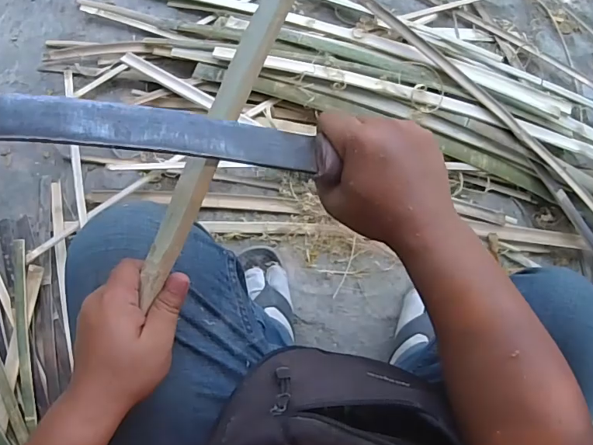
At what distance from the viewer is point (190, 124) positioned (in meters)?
0.310

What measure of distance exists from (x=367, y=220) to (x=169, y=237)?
0.146 m

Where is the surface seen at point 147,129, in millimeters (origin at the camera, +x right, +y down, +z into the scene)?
(-95, -62, 296)

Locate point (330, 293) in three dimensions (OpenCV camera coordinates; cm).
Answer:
(5.8, 11.6, 78.8)

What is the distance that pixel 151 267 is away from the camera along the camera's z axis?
350 millimetres

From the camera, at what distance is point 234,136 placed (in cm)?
32.6

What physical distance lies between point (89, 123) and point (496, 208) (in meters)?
0.738

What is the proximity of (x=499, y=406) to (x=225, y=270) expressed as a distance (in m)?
0.272

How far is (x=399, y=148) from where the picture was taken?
0.337 metres

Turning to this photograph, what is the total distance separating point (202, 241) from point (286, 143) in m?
0.143

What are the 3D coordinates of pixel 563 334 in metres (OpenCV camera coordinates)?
(0.234, 0.087, 0.359)

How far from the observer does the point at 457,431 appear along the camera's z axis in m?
0.317

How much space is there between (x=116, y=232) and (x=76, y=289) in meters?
0.062

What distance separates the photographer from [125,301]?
13.20 inches

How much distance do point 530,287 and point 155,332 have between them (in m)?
0.330

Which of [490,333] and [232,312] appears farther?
[232,312]

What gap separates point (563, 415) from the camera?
0.279m

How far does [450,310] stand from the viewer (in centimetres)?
32.4

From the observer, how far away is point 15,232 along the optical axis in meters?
0.786
